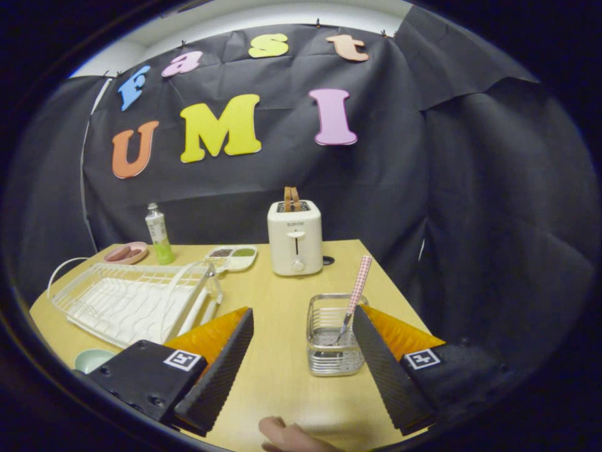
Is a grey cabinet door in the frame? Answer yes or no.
No
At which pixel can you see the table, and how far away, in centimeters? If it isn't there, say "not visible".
[274, 295], 38.9 centimetres
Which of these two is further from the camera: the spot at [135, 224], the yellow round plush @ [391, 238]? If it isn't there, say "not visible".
not visible
